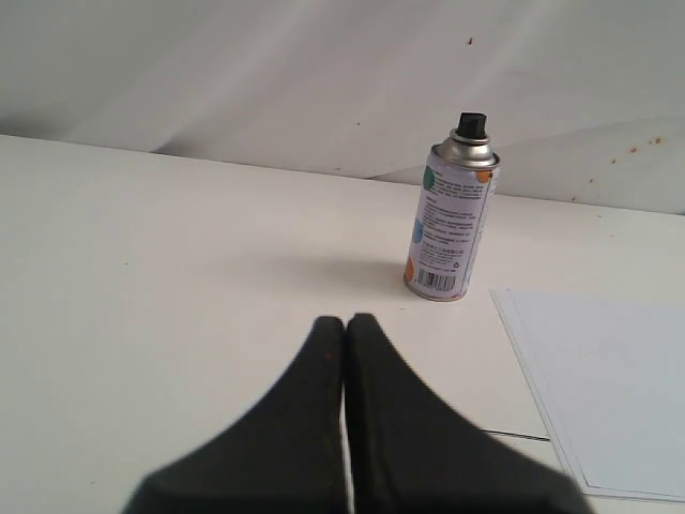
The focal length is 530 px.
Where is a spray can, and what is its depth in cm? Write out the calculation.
Pixel: (450, 226)
Opposite edges: (429, 299), (476, 112)
Span in pixels = √((476 − 429)² + (299 − 112)²) = 193 px
True span ≈ 16.9 cm
Distance from the camera = focal length × true span ÷ span in pixels = 530 × 16.9 ÷ 193 = 46.4 cm
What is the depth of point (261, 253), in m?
0.52
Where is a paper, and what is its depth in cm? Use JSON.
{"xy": [611, 384], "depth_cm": 40.5}
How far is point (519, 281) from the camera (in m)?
0.52
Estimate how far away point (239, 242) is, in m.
0.54
